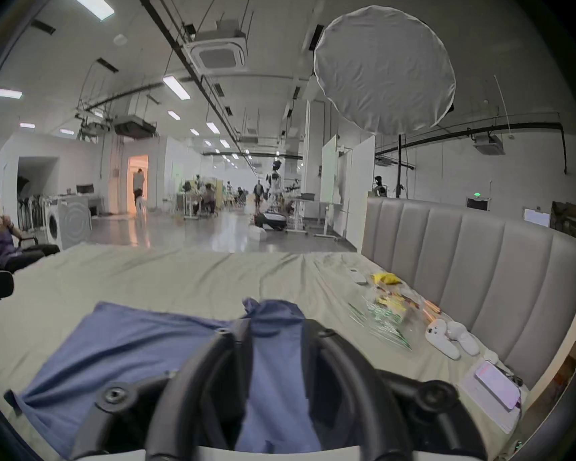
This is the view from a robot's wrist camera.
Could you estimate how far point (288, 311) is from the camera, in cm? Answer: 45.3 centimeters
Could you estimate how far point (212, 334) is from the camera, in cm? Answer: 36.9 centimeters
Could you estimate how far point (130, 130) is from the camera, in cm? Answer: 447.1 centimeters
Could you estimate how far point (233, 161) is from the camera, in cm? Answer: 718.5 centimeters
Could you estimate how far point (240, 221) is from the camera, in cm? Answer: 500.3 centimeters
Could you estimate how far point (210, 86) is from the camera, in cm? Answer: 493.7 centimeters
